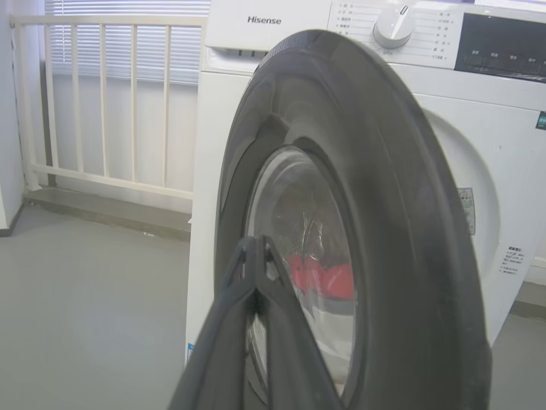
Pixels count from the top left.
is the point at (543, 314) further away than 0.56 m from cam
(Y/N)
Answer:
Y
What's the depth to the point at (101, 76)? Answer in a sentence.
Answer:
From where the picture was taken, the point at (101, 76) is about 1.43 m away.
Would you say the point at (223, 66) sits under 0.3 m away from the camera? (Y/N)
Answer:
N
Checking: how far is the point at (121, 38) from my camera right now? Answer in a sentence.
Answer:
The distance between the lens and the point at (121, 38) is 1.37 m.
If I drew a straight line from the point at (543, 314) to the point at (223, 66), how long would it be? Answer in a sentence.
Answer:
The distance from the point at (543, 314) to the point at (223, 66) is 1.62 m.
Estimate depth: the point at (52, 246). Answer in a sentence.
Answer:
The camera is separated from the point at (52, 246) by 1.27 m.
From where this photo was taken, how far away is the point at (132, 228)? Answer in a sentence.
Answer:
The z-distance from the camera to the point at (132, 228) is 1.55 m.
